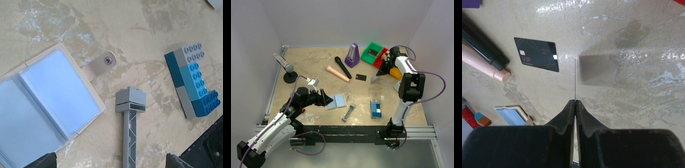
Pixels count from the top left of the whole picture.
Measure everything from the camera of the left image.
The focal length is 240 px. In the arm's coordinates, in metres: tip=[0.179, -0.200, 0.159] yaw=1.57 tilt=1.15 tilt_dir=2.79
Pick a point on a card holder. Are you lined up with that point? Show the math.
Card holder: at (23, 114)
Where the gripper would land if it went straight down: (34, 160)
Offset right in the picture ≈ -0.019 m
Offset up in the picture ≈ 0.047 m
Picture right, in the arm's axes = (cos(yaw), sin(yaw)) = (cos(1.57), sin(1.57)) = (0.001, 1.000)
Picture up, in the arm's axes = (-sin(yaw), cos(yaw)) = (-1.000, 0.001)
Move = offset right × picture right + offset up × picture up = -0.019 × (0.001, 1.000) + 0.047 × (-1.000, 0.001) = (-0.047, -0.019) m
Goal = tip + move = (0.179, -0.200) + (-0.047, -0.019) = (0.132, -0.219) m
Distance to move = √((-0.047)² + (-0.019)²) = 0.051 m
Lined up (within 0.02 m)? 0.051 ≥ 0.02, so no
